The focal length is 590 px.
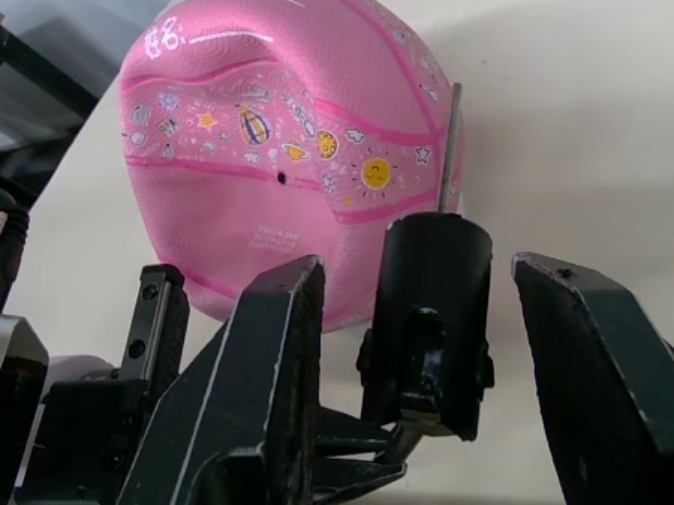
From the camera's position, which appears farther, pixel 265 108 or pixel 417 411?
pixel 265 108

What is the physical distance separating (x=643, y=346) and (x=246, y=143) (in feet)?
0.787

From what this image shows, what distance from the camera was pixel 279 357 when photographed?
0.220 feet

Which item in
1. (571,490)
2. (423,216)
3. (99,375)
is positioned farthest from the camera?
(99,375)

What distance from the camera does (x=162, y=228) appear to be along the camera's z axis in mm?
292

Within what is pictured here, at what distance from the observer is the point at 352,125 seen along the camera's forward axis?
0.696ft

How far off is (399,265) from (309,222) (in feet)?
0.536

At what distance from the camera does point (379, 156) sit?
216mm

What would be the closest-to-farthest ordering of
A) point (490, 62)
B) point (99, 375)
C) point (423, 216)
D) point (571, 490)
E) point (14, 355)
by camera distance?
point (571, 490) < point (423, 216) < point (14, 355) < point (99, 375) < point (490, 62)

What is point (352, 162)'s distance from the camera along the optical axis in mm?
216

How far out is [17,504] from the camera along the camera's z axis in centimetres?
15.9

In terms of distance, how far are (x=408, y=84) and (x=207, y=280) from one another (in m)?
0.135

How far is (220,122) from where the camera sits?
280 millimetres

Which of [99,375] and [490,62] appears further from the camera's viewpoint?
[490,62]

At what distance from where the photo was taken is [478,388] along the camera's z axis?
9.4cm

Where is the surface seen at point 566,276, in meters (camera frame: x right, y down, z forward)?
(0.033, 0.003, 0.084)

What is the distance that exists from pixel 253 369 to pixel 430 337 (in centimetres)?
3.7

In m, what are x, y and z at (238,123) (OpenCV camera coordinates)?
(-0.046, -0.062, 0.279)

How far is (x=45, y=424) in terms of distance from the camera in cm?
16.9

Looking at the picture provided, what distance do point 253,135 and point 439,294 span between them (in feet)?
0.662

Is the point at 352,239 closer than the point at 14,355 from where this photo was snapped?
No

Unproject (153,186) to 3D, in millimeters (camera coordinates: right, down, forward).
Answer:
(-91, -33, 294)
